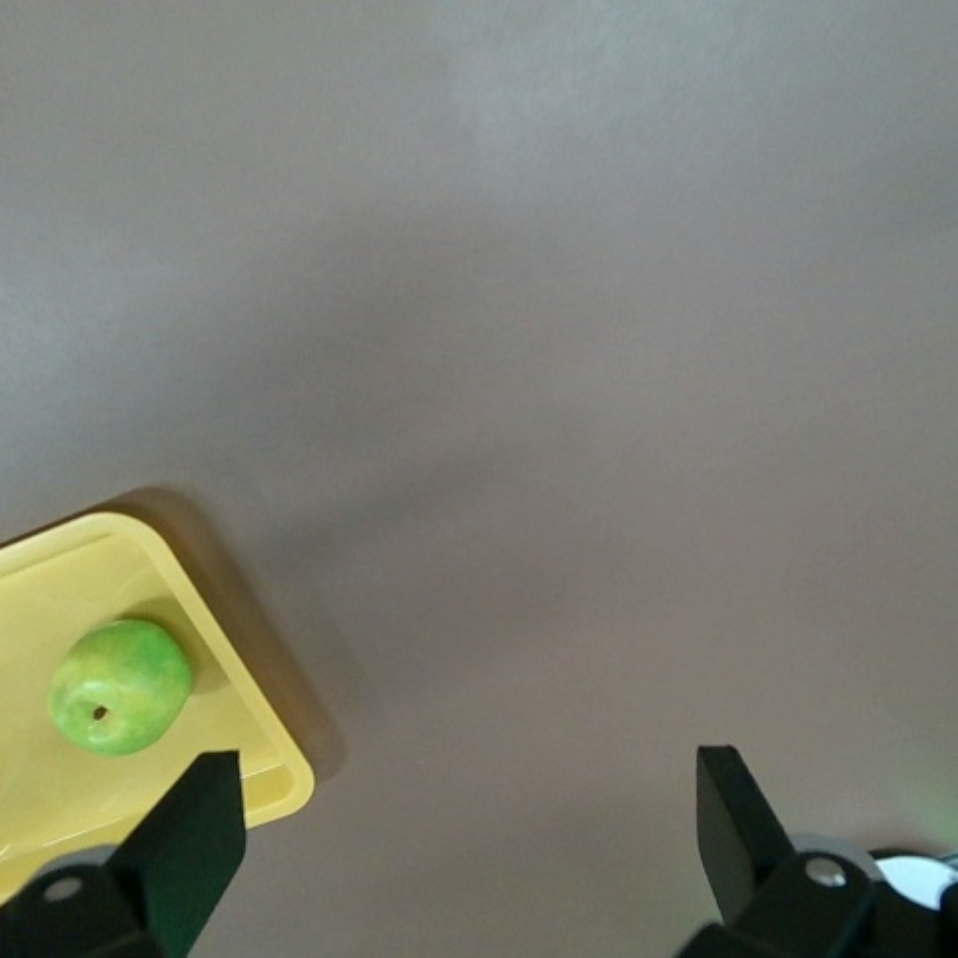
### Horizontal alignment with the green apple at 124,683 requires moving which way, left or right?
Left.

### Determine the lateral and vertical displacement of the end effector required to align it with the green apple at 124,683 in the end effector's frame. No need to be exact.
You'd move 23 cm left and 10 cm down.

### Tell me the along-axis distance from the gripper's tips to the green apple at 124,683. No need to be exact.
Estimated 30 cm.

